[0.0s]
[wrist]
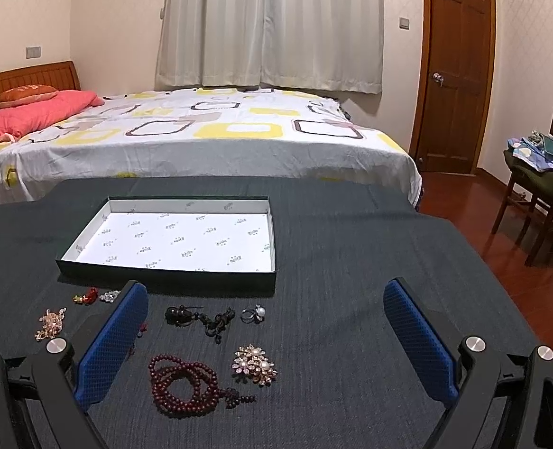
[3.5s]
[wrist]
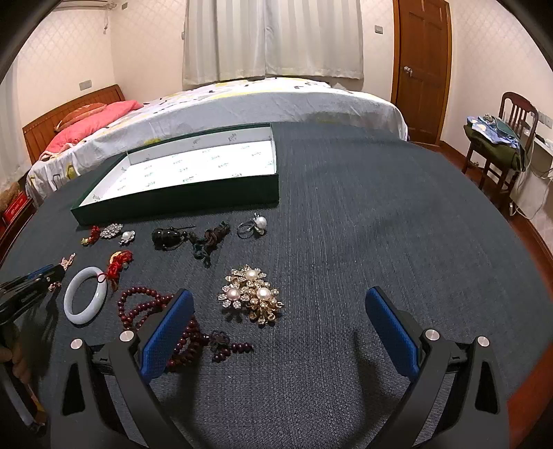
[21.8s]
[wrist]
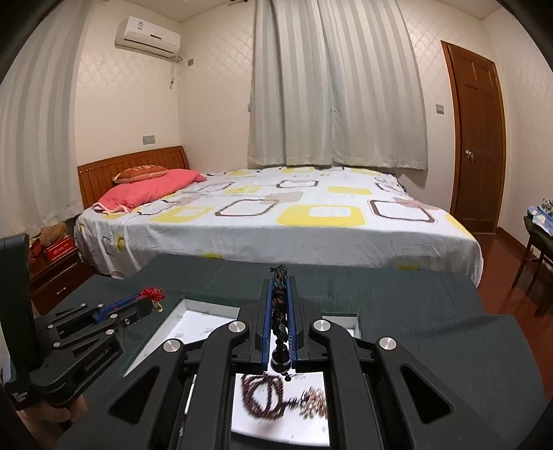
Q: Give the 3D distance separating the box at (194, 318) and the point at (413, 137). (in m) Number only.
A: 1.983
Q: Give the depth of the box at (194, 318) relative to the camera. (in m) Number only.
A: 0.361
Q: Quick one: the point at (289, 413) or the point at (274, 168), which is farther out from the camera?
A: point at (274, 168)
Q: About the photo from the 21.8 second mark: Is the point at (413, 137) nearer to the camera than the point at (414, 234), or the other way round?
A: point at (414, 234)
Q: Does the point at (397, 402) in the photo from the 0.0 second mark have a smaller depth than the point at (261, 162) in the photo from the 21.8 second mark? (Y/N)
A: Y
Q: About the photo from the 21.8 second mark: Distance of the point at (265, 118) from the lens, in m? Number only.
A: 1.737
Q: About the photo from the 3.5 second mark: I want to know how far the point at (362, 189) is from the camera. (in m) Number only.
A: 0.249
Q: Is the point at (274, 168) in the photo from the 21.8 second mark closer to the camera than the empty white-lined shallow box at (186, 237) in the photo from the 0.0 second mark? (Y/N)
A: N
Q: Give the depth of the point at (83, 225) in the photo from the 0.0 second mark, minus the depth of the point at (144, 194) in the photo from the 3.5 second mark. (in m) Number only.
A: 0.272
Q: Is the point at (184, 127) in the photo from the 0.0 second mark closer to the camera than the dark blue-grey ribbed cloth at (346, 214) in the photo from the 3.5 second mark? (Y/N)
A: N
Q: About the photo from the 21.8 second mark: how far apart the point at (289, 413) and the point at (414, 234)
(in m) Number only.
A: 0.488
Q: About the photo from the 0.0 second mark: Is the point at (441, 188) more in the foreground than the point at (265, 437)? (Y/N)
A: N
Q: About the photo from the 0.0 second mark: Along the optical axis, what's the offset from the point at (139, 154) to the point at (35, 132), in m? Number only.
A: 0.231
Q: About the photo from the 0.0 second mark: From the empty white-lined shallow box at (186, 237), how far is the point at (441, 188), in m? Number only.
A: 2.177
